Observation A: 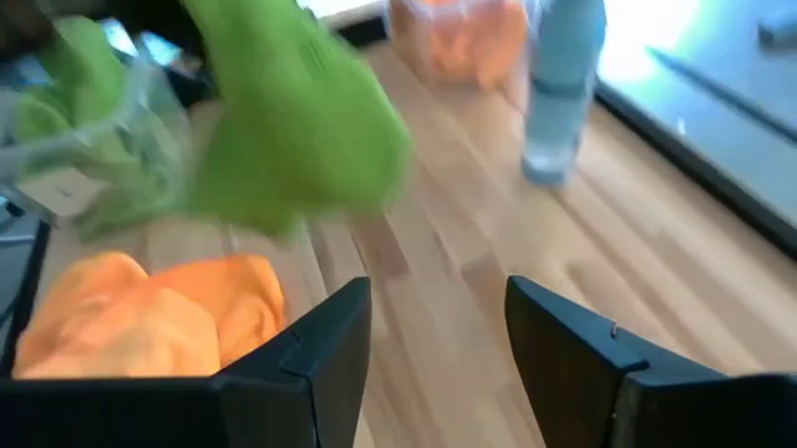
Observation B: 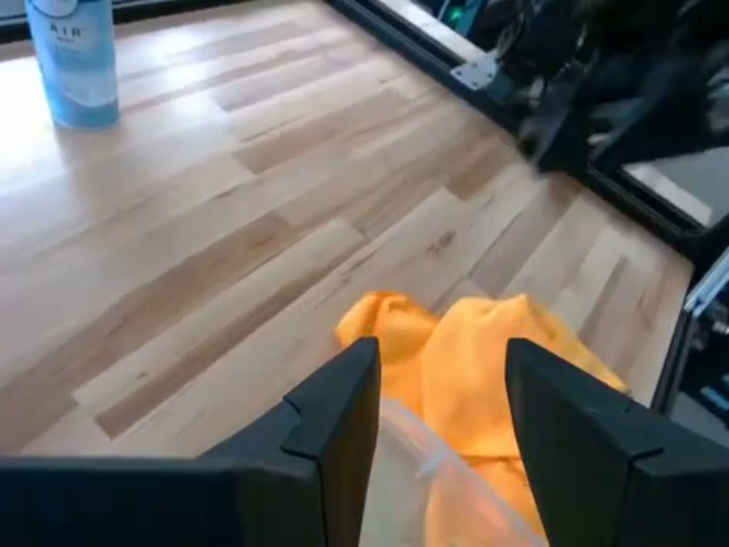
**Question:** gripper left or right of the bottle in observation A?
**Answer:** left

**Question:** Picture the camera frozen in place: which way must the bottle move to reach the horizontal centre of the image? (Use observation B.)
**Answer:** right

